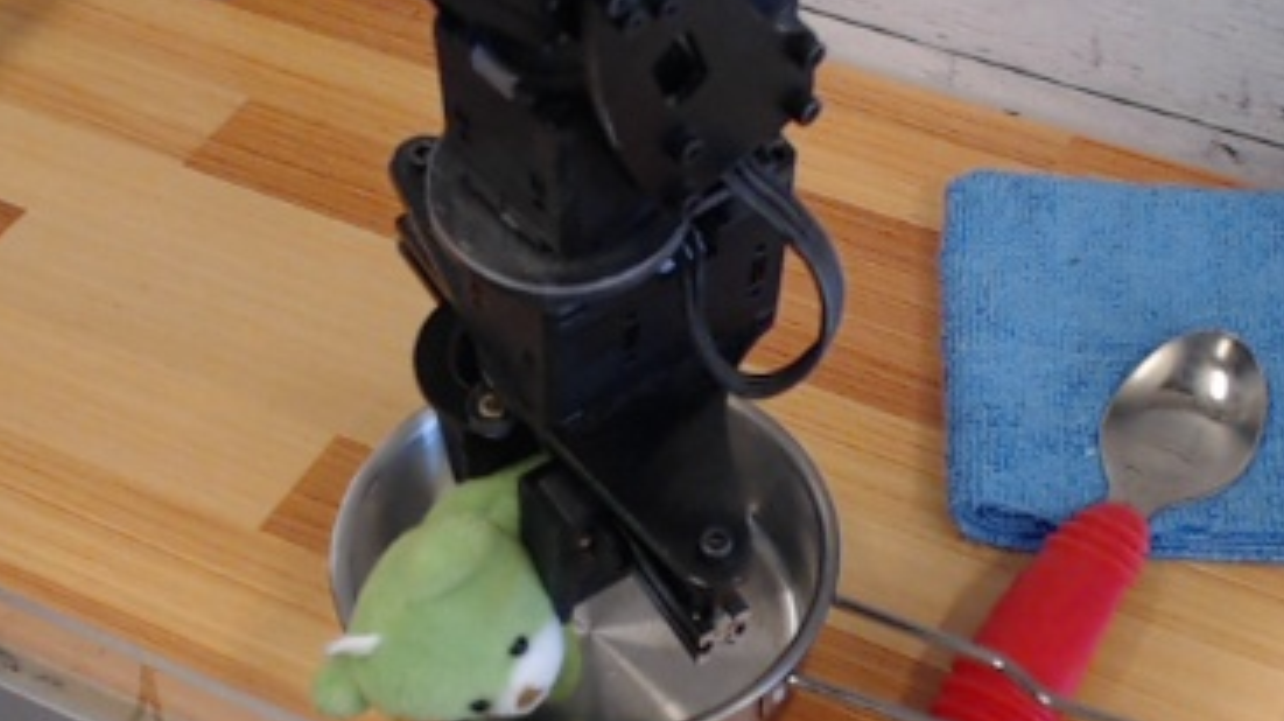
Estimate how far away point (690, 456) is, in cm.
34.1
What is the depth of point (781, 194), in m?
0.33
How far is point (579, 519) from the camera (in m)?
0.35
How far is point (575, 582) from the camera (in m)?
0.36
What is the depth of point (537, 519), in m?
0.36
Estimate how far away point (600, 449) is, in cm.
34.1
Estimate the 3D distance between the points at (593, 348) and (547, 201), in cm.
4.1
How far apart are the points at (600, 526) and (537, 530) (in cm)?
1.7
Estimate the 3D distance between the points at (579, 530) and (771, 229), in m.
0.06
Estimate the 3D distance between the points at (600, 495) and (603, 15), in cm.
12.1
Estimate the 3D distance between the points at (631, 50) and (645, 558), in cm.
11.7
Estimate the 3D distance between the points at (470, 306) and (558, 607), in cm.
6.5
